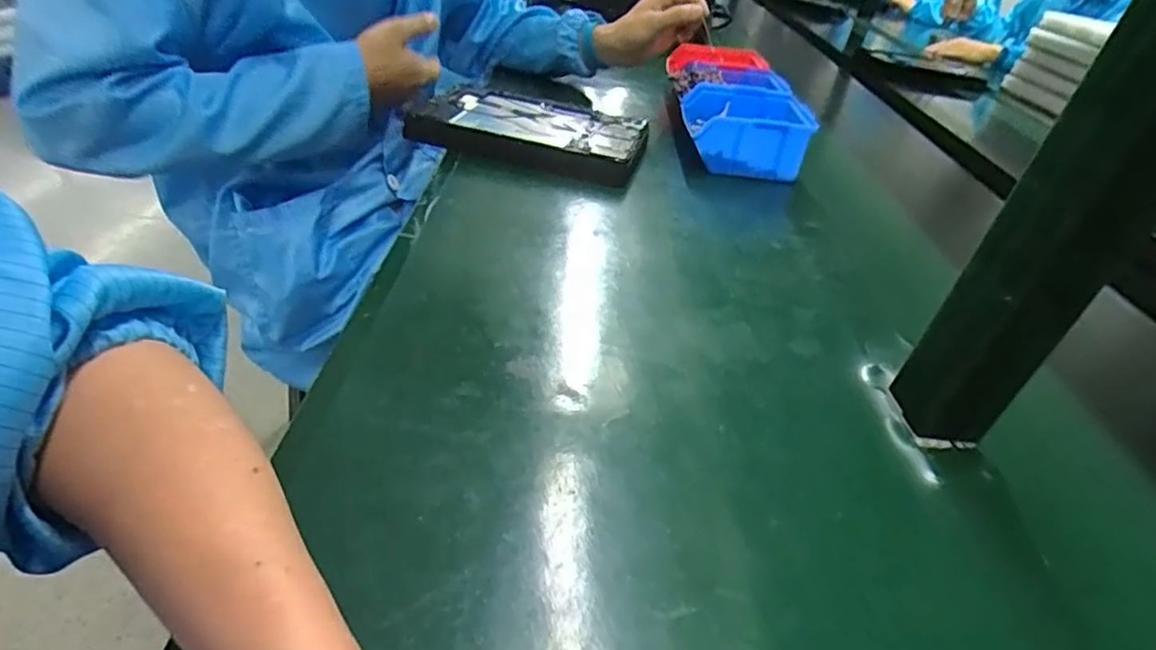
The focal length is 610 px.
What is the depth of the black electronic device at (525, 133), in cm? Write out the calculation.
Endpoints: (407, 109), (642, 156)
True size ≈ 27.5 cm
Size in pixels = √((642 − 407)² + (156 − 109)²) = 240 px
Depth = focal length × true size ÷ size in pixels = 610 × 27.5 ÷ 240 = 69.9 cm
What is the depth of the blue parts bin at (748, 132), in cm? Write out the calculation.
Endpoints: (680, 110), (818, 127)
True size ≈ 16.4 cm
Size in pixels = √((818 − 680)² + (127 − 110)²) = 139 px
Depth = focal length × true size ÷ size in pixels = 610 × 16.4 ÷ 139 = 72.0 cm
